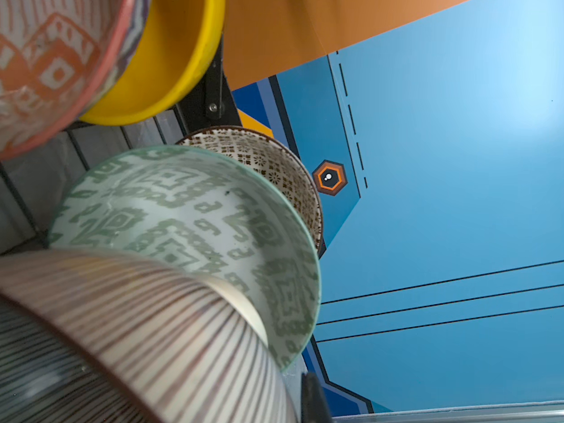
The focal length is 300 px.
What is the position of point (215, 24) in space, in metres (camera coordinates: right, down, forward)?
(-0.028, -0.073, 0.129)

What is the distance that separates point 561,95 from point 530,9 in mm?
93

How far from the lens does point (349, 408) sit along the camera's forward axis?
1.851ft

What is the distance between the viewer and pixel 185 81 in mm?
131

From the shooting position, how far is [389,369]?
0.512 m

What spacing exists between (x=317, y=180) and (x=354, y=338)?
0.868ft

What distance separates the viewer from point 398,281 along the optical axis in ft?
1.456

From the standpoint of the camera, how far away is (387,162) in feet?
1.253

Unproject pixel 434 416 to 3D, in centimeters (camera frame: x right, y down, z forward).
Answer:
(26.8, 33.9, 52.0)

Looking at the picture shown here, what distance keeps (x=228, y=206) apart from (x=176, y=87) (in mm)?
57

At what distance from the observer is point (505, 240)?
393mm

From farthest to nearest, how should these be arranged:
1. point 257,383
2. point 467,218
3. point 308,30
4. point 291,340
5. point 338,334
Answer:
point 338,334 → point 467,218 → point 308,30 → point 291,340 → point 257,383

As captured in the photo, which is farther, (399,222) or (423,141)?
(399,222)

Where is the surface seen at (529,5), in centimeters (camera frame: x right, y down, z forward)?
(24.9, -19.4, 30.0)

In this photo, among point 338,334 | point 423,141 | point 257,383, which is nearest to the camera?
point 257,383

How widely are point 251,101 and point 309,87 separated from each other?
0.244 ft

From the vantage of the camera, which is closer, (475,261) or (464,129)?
(464,129)

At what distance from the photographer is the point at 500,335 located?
44.9cm

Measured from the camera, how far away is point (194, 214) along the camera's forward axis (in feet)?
0.552

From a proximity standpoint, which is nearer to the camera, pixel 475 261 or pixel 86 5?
pixel 86 5

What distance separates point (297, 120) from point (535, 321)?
439 mm

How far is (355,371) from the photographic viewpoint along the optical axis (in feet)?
1.727

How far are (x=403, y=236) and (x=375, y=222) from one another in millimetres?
43
